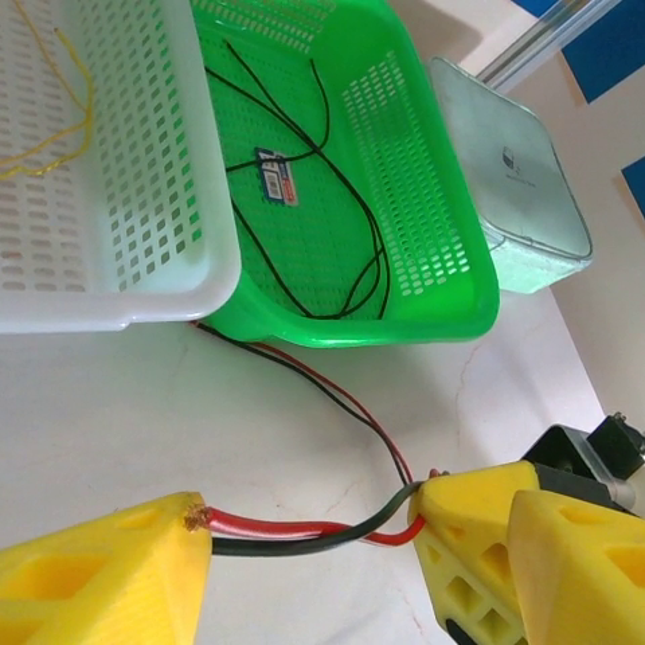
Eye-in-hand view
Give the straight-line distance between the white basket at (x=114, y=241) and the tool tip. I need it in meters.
Something like 0.287m.
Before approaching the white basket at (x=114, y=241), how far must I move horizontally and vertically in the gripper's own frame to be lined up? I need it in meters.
It's 0.149m left and 0.024m down in the gripper's frame.
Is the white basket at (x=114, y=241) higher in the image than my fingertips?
Yes.
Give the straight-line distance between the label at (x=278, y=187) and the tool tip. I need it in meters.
Something like 0.399m.
